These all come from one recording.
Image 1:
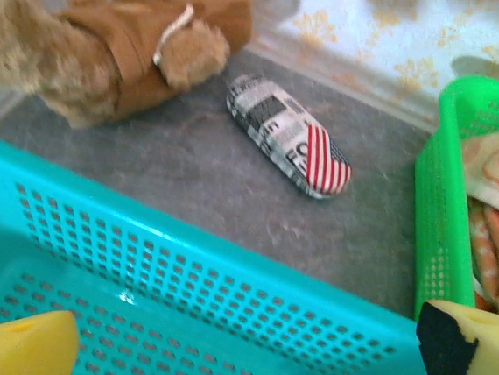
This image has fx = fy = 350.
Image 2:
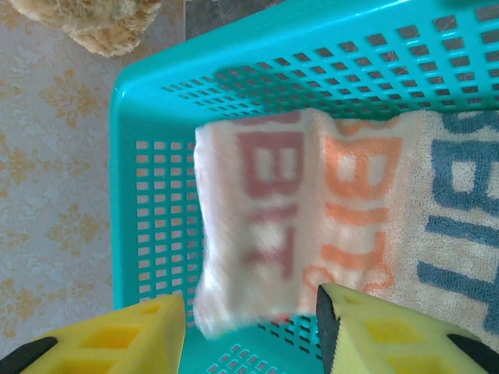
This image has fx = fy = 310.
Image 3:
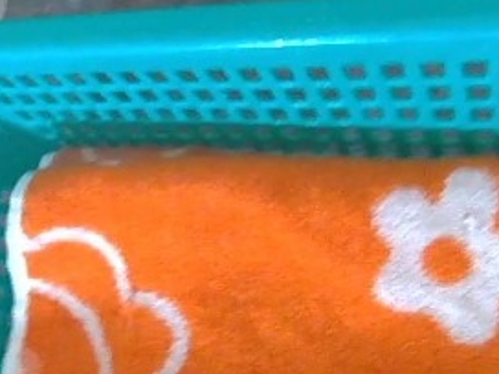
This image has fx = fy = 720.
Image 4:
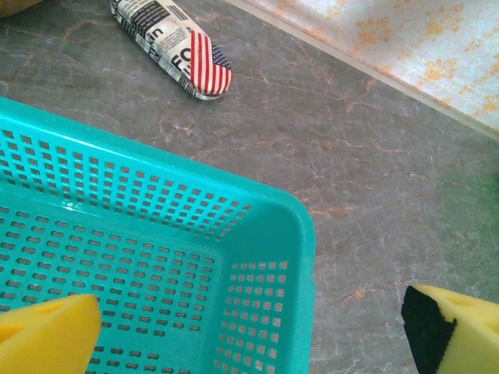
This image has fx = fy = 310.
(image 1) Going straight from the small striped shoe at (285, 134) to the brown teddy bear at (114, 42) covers 17 cm.
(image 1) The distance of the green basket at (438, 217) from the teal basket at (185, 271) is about 23 cm.
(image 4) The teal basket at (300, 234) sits 23 cm from the camera.
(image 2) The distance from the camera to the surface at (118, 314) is 8 cm.
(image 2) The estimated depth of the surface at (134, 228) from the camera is 24 cm.
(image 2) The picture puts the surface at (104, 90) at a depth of 34 cm.
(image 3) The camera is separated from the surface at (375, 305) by 23 cm.
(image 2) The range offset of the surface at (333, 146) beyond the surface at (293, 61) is 4 cm.
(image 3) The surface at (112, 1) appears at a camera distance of 35 cm.
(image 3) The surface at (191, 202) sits 25 cm from the camera.
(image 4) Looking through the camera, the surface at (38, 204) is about 26 cm away.
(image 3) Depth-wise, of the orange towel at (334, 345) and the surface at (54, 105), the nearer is the orange towel at (334, 345).
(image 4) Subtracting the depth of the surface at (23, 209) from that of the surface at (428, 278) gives 15 cm.
